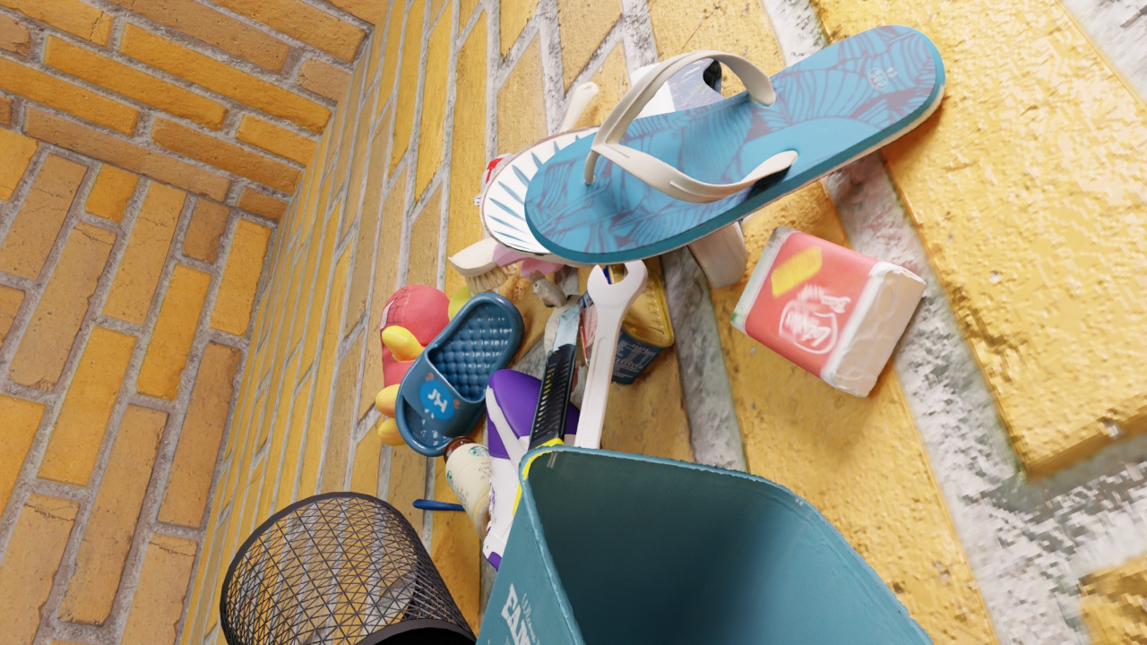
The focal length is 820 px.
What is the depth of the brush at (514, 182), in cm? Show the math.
Opposite edges: (577, 86), (498, 287)
Real size across the line of sight ≈ 24.4 cm
Size in the image = √((577 - 498)² + (287 - 86)²) = 216 px
Depth = focal length × real size / size in the image = 820 × 24.4 / 216 = 92.6 cm
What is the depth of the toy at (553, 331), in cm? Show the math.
Opposite edges: (572, 269), (580, 397)
Real size across the line of sight ≈ 11.5 cm
Size in the image = √((580 - 572)² + (397 - 269)²) = 128 px
Depth = focal length × real size / size in the image = 820 × 11.5 / 128 = 73.7 cm
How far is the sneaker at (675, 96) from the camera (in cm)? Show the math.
Opposite edges: (683, 66), (715, 287)
Real size across the line of sight ≈ 17.3 cm
Size in the image = √((715 - 683)² + (287 - 66)²) = 223 px
Depth = focal length × real size / size in the image = 820 × 17.3 / 223 = 63.6 cm
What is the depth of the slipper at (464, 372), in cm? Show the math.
Opposite edges: (505, 297), (410, 447)
Real size across the line of sight ≈ 20.0 cm
Size in the image = √((505 - 410)² + (447 - 297)²) = 178 px
Depth = focal length × real size / size in the image = 820 × 20.0 / 178 = 92.1 cm
